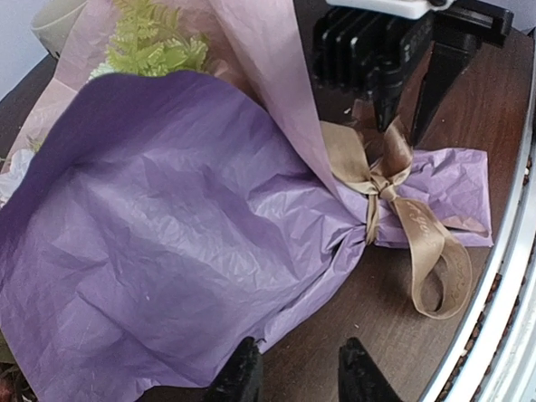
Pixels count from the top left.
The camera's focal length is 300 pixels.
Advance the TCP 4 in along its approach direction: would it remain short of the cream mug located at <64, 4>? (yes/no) Yes.
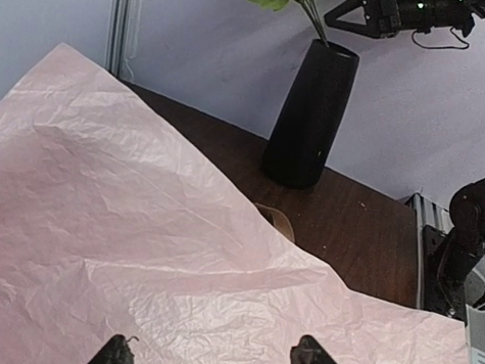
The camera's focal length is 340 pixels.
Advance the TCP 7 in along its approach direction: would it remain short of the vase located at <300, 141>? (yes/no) Yes.
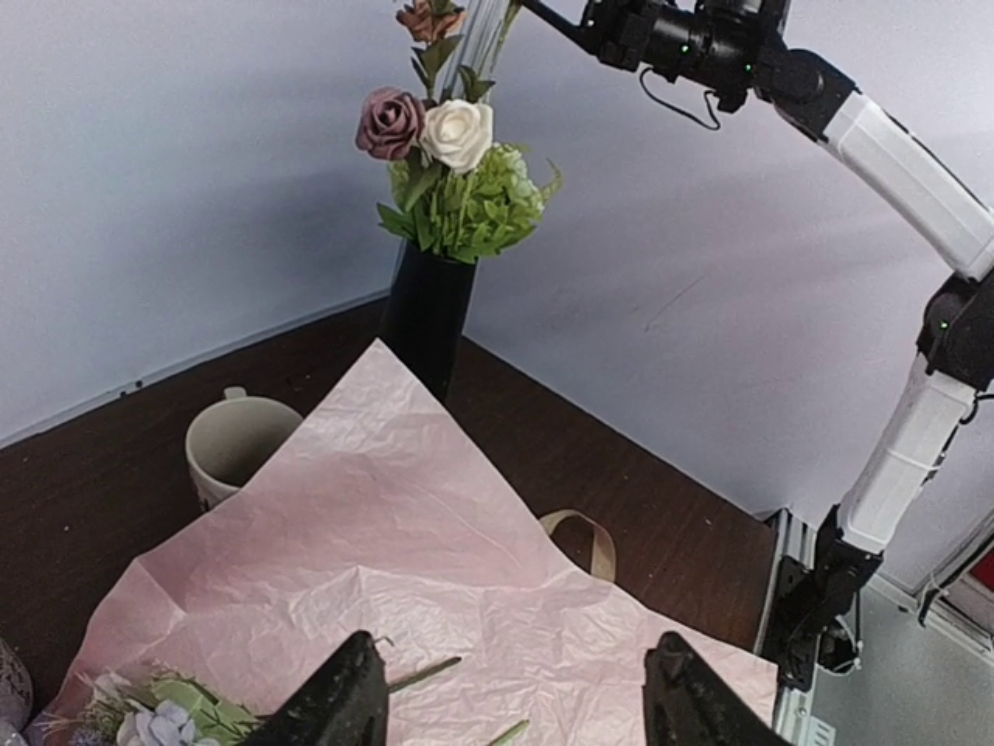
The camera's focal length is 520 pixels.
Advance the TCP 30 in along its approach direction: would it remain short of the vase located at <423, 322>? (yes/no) No.
